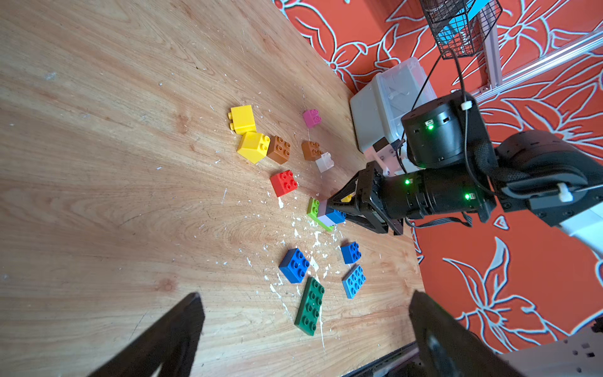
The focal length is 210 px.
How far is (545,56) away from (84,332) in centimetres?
115.1

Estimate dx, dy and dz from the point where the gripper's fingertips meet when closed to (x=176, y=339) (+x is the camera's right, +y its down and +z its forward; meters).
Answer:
(-0.049, 0.006, -0.015)

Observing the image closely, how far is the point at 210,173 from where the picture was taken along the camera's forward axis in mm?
263

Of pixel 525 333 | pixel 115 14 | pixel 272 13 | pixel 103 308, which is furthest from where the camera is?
pixel 525 333

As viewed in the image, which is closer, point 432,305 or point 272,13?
point 432,305

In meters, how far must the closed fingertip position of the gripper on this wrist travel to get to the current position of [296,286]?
0.232

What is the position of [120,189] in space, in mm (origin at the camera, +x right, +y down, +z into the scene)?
(-169, 6, 193)

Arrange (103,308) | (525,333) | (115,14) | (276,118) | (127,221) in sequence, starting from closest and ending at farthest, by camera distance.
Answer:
1. (103,308)
2. (127,221)
3. (115,14)
4. (276,118)
5. (525,333)

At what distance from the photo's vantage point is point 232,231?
10.27 inches

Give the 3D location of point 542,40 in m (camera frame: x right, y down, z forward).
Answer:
(0.710, -0.396, 0.624)

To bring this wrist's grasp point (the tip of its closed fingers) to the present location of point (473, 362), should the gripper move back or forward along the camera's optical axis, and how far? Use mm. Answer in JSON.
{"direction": "back", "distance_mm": 37}

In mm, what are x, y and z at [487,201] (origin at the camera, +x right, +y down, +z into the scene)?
(214, 21, 245)

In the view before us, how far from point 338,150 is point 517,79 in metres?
0.704

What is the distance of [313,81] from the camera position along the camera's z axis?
0.550 m

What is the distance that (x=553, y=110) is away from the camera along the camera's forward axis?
0.653m

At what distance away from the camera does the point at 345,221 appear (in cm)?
45.9

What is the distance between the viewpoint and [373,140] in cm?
59.4

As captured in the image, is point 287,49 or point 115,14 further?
point 287,49

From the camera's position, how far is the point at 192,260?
0.717 feet

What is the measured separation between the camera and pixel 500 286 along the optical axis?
61.5 centimetres

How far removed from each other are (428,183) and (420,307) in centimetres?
23.1

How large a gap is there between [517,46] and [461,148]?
0.706 meters

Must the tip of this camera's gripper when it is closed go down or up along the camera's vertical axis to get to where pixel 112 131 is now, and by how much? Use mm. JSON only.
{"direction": "up", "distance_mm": 96}

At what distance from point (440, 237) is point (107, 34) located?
3.017 ft

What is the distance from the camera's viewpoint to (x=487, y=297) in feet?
2.056

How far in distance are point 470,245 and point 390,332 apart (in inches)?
17.14

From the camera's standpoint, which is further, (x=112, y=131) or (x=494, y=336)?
(x=494, y=336)
